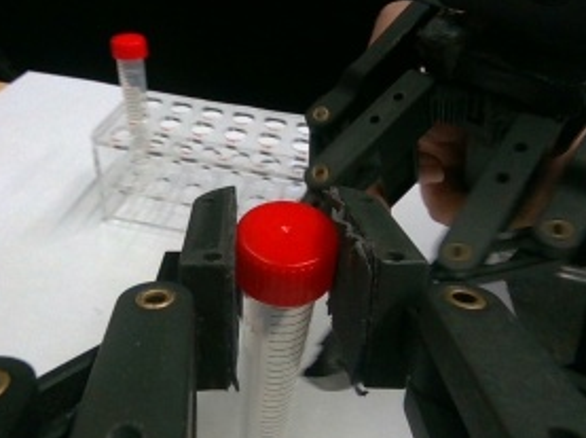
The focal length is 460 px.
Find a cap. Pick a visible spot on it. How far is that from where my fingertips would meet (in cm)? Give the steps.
Where the fingertips would meet: pixel (281, 238), depth ≈ 11.2 cm
Cap: pixel (286, 235), depth ≈ 8.4 cm
Ahead = object depth - fingertip depth = 8.4 - 11.2 = -2.8 cm
Right of the fingertips ≈ -0.2 cm
Down from the fingertips ≈ -0.2 cm
Distance = sqrt(ahead^2 + right^2 + down^2) = sqrt((-2.8)^2 + (-0.2)^2 + (-0.2)^2) = 2.8 cm
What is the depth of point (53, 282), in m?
0.30
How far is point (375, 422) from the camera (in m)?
0.24
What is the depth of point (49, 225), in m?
0.34
